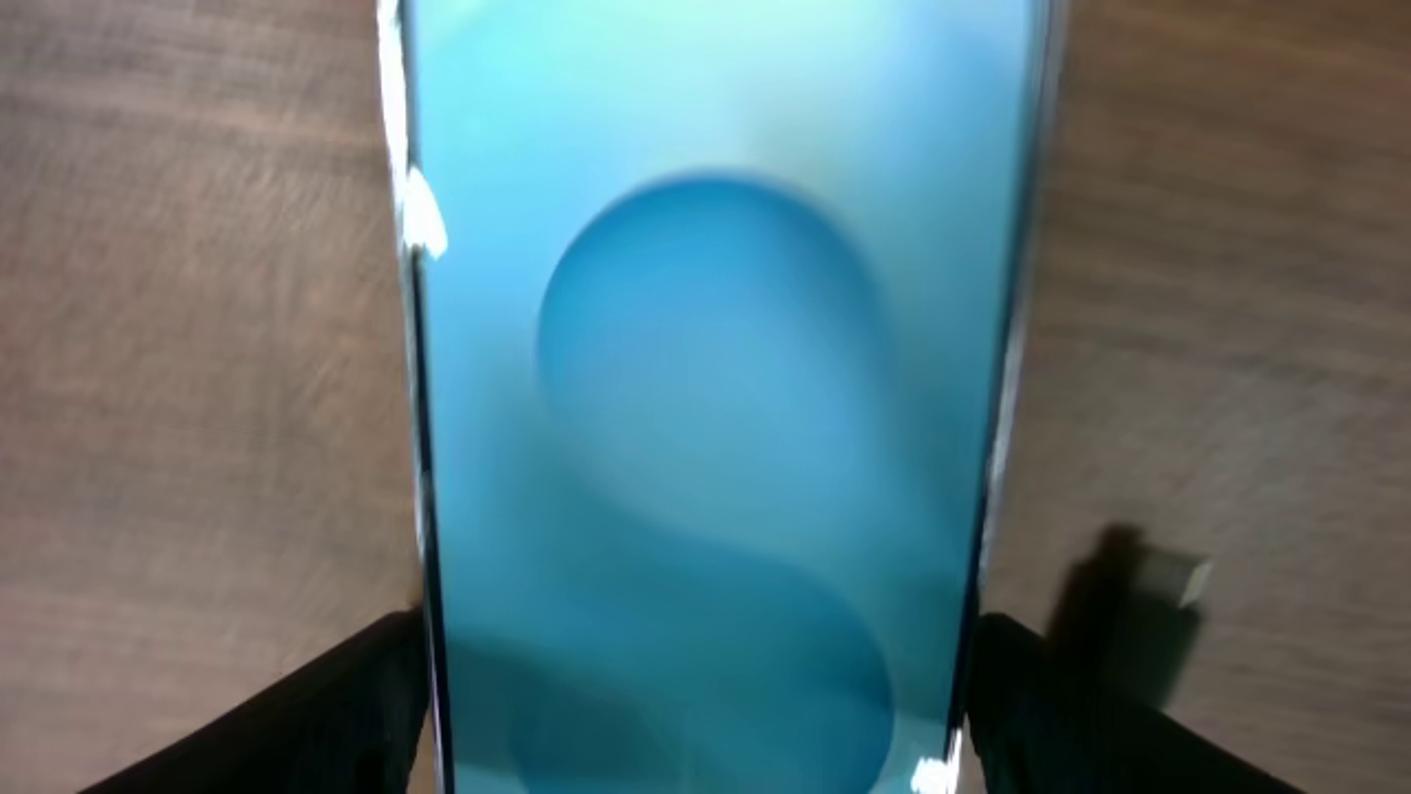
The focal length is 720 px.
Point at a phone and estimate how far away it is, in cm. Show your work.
Pixel: (713, 301)
Endpoints: (415, 397), (1008, 397)
Apparent span = 1008 - 415 = 593 px
Actual span ≈ 6.9 cm
Distance from the camera = focal length × actual span / apparent span = 720 × 6.9 / 593 = 8.4 cm
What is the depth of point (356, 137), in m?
0.083
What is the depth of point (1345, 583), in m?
0.103
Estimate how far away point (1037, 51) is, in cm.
7.6
